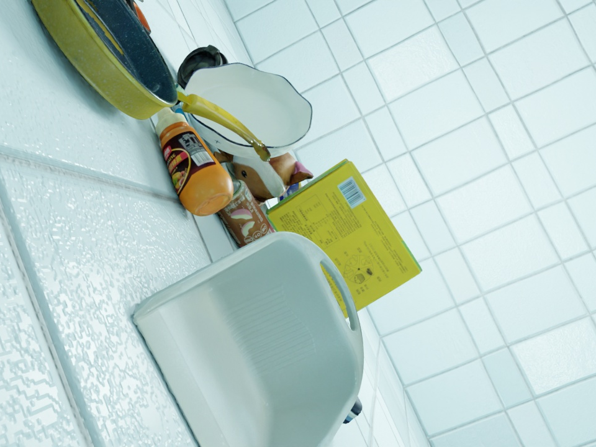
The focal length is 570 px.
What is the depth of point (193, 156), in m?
0.666
